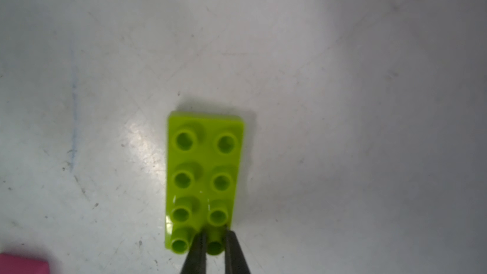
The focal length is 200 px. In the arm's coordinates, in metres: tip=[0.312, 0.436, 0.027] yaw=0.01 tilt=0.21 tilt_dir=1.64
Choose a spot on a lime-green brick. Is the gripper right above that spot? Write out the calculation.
Lime-green brick: at (205, 169)
Spot straight below the gripper: (217, 244)
Gap right in the image ~ -0.006 m
Gap up in the image ~ 0.037 m
Image right, in the arm's axes = (cos(yaw), sin(yaw)) = (cos(0.01), sin(0.01)) = (1.000, 0.010)
Image up, in the arm's axes = (-sin(yaw), cos(yaw)) = (-0.010, 1.000)
Move = gap right * image right + gap up * image up = -0.006 * (1.000, 0.010) + 0.037 * (-0.010, 1.000) = (-0.006, 0.037) m
New position = tip + move = (0.312, 0.436) + (-0.006, 0.037) = (0.306, 0.473) m
Length of the move = sqrt((-0.006)**2 + 0.037**2) = 0.037 m
Lined up (within 0.02 m)? 0.037 >= 0.02, so no
